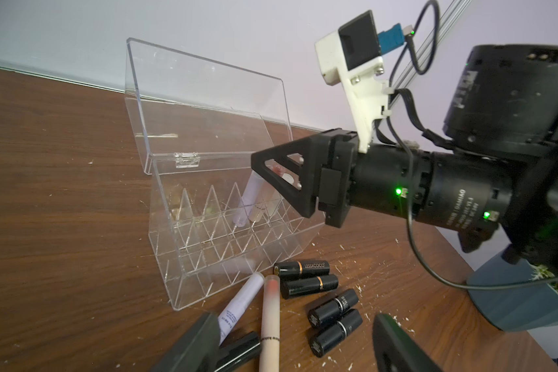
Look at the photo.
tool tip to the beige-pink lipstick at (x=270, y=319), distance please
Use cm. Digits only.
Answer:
15.0
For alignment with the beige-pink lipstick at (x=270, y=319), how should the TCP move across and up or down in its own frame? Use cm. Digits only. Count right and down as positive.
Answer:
[-2.3, 12.2]
